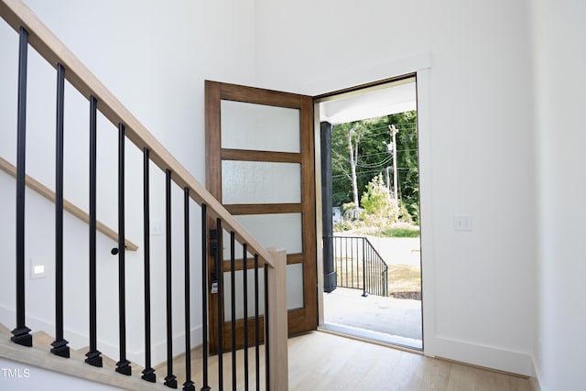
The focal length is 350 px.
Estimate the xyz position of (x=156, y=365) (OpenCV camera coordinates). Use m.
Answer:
(-0.95, 1.19, 2.41)

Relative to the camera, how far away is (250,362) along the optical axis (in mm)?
2492

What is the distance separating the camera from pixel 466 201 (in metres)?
2.45

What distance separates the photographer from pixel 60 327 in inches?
35.2

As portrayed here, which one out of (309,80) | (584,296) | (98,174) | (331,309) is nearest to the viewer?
(584,296)

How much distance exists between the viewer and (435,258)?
257 cm

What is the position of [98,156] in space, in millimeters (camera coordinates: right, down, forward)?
(-1263, -256, 2244)

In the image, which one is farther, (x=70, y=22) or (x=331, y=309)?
(x=331, y=309)

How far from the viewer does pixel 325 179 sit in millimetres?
5086

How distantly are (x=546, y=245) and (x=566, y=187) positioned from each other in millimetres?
585

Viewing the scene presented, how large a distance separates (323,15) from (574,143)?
8.15 ft

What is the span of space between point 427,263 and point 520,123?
1144 millimetres

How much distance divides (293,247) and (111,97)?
230 centimetres

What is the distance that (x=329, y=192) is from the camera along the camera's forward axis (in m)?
5.12

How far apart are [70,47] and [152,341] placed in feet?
6.54

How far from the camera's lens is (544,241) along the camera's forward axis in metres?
1.88

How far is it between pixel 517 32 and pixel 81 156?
9.56ft

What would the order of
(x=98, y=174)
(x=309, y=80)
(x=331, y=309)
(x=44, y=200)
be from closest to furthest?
1. (x=44, y=200)
2. (x=98, y=174)
3. (x=309, y=80)
4. (x=331, y=309)

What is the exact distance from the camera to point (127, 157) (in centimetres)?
234

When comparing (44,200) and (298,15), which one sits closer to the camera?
(44,200)

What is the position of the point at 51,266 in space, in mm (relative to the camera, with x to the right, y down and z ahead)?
(-1347, 399, 1930)

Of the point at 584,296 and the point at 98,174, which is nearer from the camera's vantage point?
the point at 584,296

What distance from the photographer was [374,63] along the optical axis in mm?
2854
